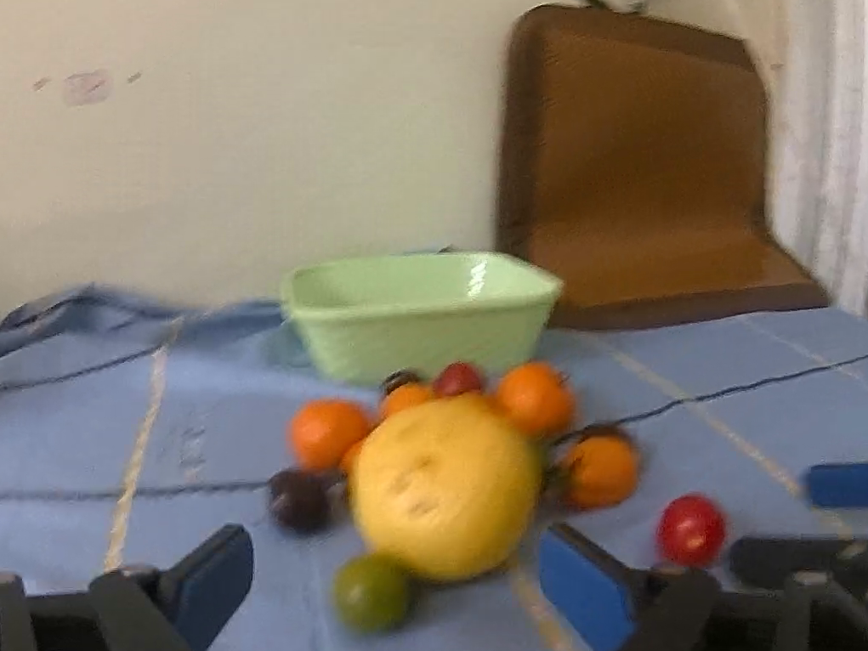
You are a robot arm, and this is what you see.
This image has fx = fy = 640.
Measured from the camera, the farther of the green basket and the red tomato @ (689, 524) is the green basket.
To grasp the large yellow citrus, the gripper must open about 6.6 centimeters.
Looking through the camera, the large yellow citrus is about 21.0 centimeters away.
